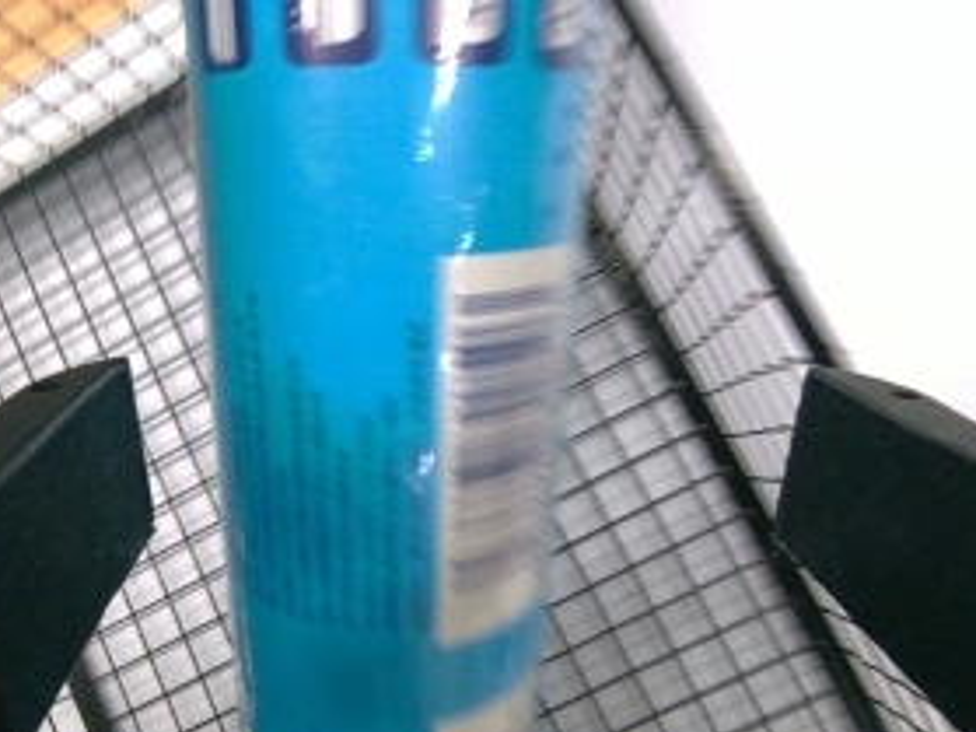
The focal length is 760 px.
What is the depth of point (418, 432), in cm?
10.6
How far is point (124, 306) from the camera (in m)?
0.242
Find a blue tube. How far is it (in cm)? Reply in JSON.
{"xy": [397, 404], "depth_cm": 10.5}
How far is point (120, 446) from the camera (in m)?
0.091
